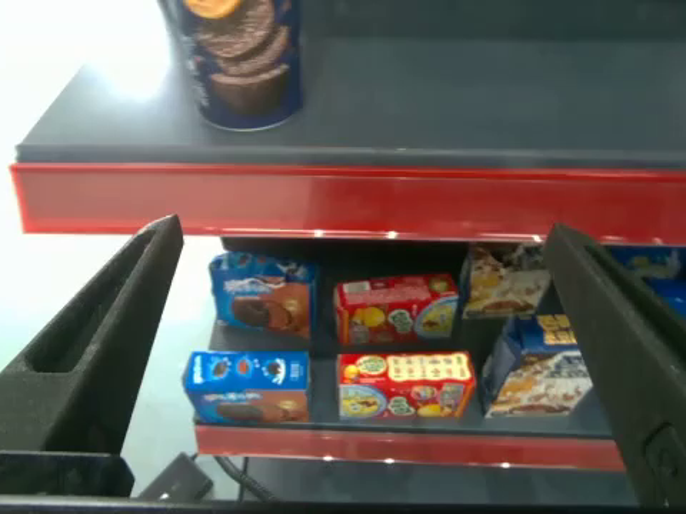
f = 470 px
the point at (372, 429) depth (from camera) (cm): 53.3
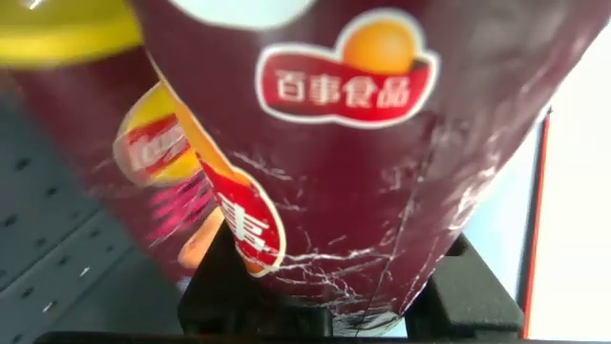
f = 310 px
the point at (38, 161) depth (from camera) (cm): 18.4
